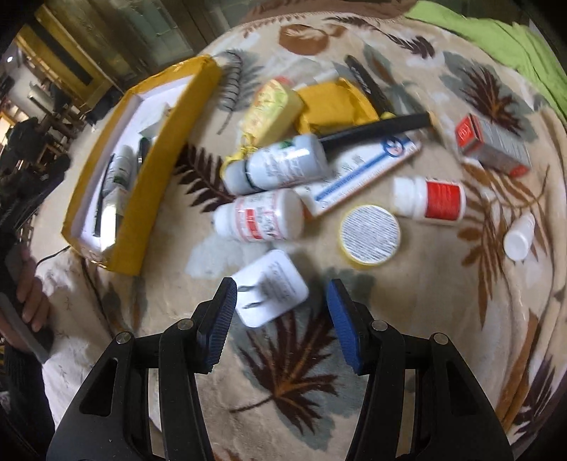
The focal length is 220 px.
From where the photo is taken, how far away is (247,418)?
0.13 meters

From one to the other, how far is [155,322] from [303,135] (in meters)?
0.21

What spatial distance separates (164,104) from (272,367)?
13.47 inches

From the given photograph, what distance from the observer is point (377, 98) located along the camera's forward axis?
15.8 cm

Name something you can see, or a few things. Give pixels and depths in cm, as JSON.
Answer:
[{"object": "tray", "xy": [141, 184], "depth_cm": 18.1}, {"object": "blanket", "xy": [340, 396], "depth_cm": 12.7}, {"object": "plug adapter", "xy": [271, 293], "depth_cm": 13.7}]

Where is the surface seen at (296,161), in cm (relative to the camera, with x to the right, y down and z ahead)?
(1.0, -4.6, 13.9)

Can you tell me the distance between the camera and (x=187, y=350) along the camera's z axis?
0.07 m

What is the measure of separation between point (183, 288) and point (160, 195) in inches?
4.09

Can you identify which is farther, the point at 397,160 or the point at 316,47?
the point at 316,47

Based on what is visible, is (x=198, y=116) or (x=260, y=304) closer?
(x=260, y=304)

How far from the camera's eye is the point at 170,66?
45.93 inches

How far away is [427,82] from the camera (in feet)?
0.56

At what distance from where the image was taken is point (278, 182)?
152mm

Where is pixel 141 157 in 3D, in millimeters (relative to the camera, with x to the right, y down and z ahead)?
(-185, -99, 235)

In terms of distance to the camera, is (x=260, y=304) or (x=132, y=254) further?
(x=132, y=254)

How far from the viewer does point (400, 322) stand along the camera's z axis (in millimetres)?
131

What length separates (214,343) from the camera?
0.253 feet

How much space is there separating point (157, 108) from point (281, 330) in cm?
32.6
